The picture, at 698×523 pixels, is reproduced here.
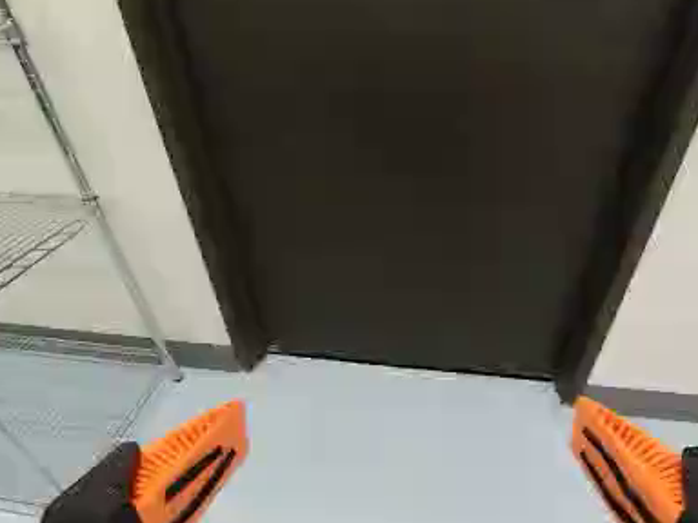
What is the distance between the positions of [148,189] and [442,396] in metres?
0.884

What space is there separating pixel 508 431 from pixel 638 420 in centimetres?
36.8

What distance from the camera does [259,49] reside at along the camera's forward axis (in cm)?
88.2

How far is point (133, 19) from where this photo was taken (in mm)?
815

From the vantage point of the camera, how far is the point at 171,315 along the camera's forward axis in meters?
1.275

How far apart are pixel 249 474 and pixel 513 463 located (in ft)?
2.048

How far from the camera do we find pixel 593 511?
33.15 inches

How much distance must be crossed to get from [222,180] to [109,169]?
0.803ft

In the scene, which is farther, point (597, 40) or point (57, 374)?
point (57, 374)

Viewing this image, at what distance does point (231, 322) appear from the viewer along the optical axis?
3.885ft

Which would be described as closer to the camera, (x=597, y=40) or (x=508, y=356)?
(x=597, y=40)

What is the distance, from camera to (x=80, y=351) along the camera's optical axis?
1385 millimetres

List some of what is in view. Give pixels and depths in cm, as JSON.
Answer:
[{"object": "door", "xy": [402, 109], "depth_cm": 87.3}]

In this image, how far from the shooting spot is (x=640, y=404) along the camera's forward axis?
1.032 meters

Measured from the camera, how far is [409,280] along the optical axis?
1.085 meters

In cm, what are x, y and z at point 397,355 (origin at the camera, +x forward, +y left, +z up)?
(124.1, -14.0, -27.7)

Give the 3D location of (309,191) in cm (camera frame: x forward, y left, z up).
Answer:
(101.5, 8.5, 15.1)
